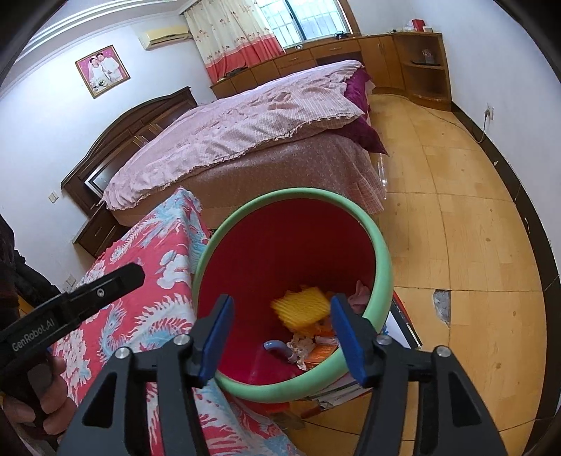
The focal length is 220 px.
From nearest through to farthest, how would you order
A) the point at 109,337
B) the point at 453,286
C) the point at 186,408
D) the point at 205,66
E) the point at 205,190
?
the point at 186,408
the point at 109,337
the point at 453,286
the point at 205,190
the point at 205,66

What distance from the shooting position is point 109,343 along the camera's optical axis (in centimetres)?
20.0

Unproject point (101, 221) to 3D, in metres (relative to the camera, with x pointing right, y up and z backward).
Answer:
(-1.531, 0.186, -1.353)

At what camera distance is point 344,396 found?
0.303 meters

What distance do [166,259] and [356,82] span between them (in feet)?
4.598

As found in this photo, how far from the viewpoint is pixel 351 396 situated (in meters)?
0.301

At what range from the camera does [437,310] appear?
0.535 m

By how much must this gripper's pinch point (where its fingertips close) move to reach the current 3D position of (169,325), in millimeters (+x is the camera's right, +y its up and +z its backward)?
(-112, -45, -53)

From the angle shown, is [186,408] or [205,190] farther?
[205,190]

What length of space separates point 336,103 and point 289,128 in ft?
0.521

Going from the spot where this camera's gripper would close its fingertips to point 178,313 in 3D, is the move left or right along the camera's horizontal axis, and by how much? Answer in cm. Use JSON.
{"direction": "left", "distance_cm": 10.2}

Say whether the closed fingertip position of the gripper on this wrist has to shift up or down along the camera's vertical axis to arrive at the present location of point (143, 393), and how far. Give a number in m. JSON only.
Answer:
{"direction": "down", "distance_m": 0.022}

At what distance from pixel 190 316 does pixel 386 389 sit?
181 millimetres

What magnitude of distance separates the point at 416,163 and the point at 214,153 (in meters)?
1.061

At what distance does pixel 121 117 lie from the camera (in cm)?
154.4

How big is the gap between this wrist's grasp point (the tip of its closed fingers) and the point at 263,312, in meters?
0.264

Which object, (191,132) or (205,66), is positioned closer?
(191,132)

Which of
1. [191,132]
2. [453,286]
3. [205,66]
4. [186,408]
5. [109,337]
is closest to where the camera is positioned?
[186,408]

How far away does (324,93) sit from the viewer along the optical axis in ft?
1.799

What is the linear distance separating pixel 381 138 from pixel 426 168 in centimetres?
46.6

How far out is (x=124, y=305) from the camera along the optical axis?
0.778 ft

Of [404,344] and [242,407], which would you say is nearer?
[242,407]

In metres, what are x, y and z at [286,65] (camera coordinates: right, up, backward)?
(0.074, 2.340, -2.102)

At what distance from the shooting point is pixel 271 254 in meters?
0.344

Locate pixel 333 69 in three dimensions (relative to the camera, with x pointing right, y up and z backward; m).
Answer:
(0.358, 1.199, -1.092)

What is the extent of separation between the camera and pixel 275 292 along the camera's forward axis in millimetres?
392

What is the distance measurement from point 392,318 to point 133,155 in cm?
247.8
